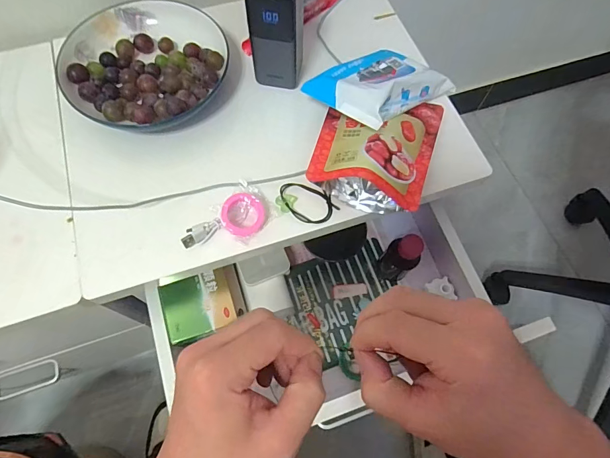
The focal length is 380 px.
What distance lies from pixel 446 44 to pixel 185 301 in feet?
2.865

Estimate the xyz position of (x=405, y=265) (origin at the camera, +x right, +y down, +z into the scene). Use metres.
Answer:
(0.129, 0.047, 0.492)

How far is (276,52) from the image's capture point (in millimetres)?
446

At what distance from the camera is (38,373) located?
2.188ft

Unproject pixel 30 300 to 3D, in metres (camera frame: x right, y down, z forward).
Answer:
(-0.273, 0.072, 0.381)

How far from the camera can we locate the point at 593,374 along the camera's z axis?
807 mm

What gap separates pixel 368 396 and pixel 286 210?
9.48 inches

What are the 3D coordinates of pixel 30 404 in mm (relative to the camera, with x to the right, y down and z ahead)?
(-532, 339, 740)

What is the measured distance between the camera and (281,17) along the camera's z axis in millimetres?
404

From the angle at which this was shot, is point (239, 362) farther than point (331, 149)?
No

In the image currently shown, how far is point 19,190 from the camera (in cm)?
42.1

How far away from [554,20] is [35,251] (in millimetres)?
1164

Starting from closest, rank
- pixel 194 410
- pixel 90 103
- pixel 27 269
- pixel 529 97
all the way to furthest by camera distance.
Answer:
1. pixel 194 410
2. pixel 27 269
3. pixel 90 103
4. pixel 529 97

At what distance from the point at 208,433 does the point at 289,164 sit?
15.62 inches

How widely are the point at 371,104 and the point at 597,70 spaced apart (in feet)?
3.526

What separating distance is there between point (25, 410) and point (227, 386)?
0.780 m

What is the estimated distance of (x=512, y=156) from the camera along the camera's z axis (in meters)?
1.028

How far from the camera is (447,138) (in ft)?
1.515

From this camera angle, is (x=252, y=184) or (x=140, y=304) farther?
(x=140, y=304)

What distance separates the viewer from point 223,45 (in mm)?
464

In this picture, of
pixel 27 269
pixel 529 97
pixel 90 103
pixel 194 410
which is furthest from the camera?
pixel 529 97

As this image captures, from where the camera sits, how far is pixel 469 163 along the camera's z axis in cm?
44.6

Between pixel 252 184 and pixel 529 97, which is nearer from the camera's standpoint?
pixel 252 184
